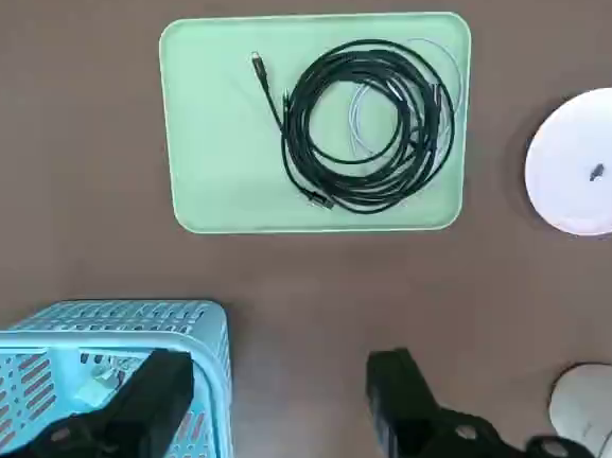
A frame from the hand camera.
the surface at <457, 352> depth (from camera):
589 millimetres.
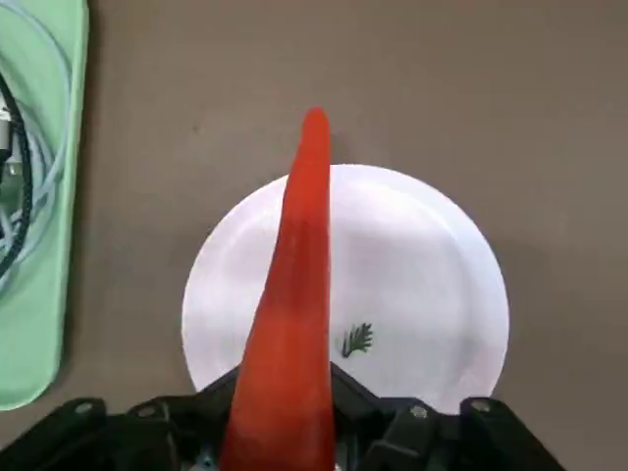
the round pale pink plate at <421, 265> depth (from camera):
221 millimetres.
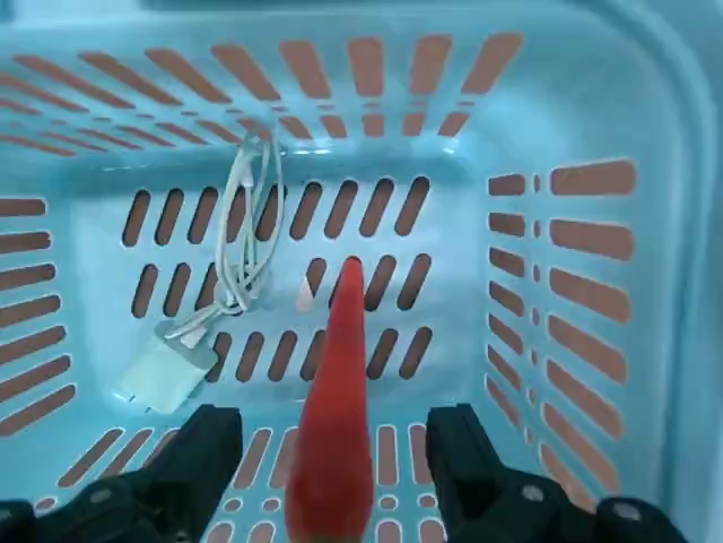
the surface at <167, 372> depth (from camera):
265 millimetres.
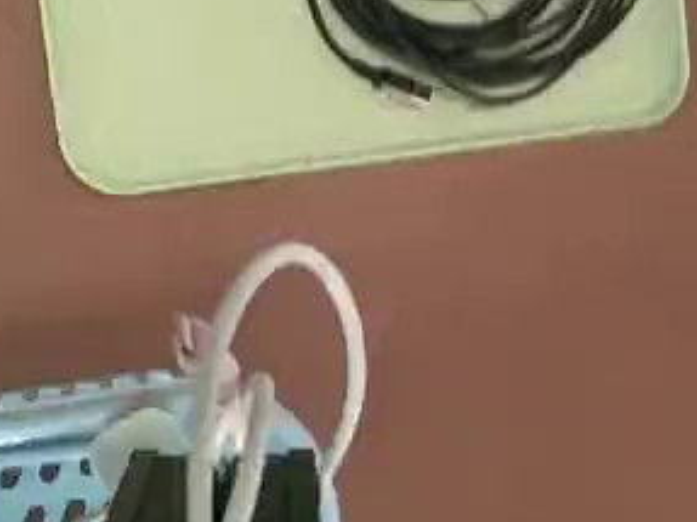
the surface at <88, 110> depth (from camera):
495 millimetres.
